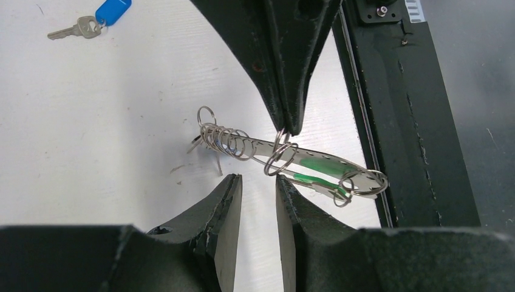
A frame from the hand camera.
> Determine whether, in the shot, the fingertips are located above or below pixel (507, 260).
In the shot, the fingertips are above pixel (507, 260).
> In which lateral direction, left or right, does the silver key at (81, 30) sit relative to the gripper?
Hmm, left.
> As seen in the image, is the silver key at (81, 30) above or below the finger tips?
In the image, the silver key at (81, 30) is above the finger tips.
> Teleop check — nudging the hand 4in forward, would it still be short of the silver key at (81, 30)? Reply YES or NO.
YES
